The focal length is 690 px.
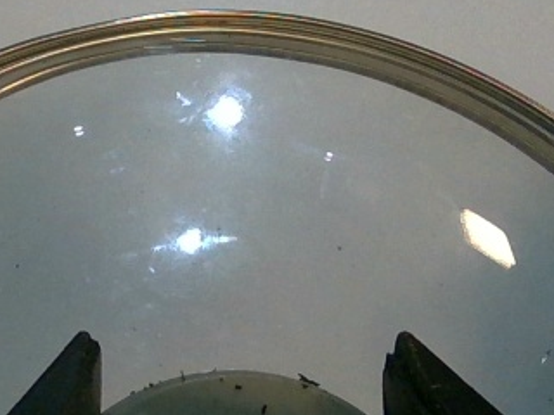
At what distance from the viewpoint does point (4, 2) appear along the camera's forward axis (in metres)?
0.41

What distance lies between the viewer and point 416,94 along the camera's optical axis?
0.552 feet

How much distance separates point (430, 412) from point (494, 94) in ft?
0.34

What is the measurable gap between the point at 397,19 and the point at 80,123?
319 millimetres

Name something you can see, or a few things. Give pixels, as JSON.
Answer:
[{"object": "glass pot lid", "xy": [212, 184]}]

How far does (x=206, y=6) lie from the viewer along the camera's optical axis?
0.43 meters

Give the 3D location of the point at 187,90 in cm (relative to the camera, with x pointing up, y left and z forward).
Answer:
(2.8, 2.1, 16.5)

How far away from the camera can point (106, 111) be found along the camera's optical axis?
0.520ft

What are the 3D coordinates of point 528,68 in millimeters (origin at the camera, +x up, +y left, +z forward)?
(82, -146, 430)

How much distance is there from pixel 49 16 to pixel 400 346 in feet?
1.24

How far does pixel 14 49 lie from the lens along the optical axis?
14.5 cm

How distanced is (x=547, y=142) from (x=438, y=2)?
30.7 centimetres

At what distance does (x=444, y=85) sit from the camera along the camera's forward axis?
172mm

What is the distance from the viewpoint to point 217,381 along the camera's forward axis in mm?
95

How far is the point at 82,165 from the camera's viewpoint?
6.34 inches
